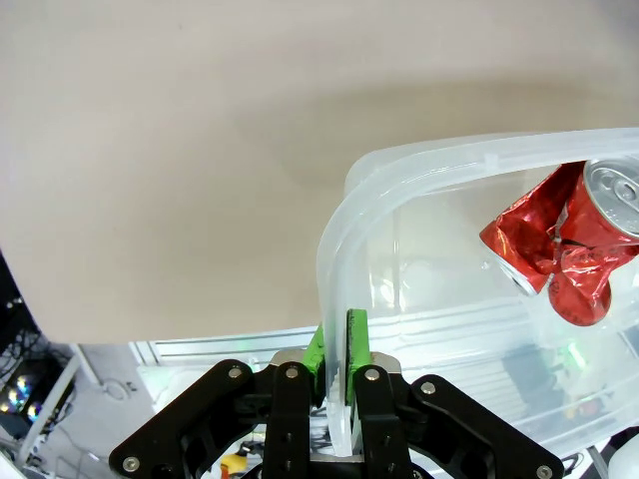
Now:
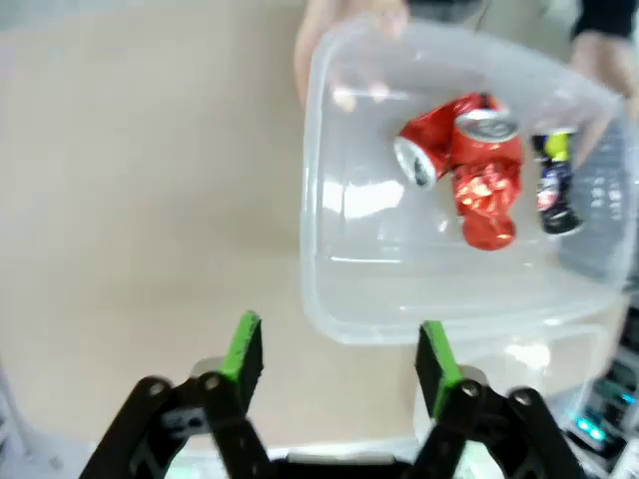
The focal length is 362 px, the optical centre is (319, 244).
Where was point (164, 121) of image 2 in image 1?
out of view
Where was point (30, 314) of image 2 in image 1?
[28, 201]
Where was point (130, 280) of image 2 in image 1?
[124, 120]
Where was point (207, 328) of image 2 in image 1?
[226, 162]
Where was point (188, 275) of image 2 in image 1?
[192, 94]
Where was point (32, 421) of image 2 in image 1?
[54, 334]
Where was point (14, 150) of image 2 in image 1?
out of view
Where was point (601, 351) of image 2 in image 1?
out of view
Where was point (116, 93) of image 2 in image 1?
out of view
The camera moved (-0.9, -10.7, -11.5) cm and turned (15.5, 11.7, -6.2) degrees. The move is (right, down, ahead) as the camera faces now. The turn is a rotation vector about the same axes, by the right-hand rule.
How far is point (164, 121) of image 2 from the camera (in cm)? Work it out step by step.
Match in image 1: out of view, so can't triangulate
Depth by eye ≈ 36.6 cm
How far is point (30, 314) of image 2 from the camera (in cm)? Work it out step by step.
Match in image 1: (28, 201)
Lens distortion: too large to triangulate
Depth by eye ≈ 37.3 cm
